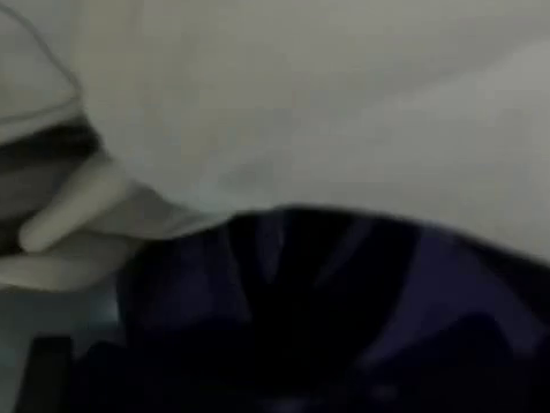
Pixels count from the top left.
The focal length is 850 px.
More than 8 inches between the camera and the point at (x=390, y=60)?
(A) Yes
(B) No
B

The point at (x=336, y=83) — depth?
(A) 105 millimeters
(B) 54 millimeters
A

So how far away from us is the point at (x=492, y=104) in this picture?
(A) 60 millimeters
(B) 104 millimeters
B

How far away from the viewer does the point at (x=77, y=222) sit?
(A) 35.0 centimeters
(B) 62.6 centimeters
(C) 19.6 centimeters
C

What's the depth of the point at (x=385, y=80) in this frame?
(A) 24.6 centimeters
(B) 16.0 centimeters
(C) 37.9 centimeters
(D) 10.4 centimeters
D

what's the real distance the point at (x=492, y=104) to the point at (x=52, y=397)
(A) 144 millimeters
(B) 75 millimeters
B

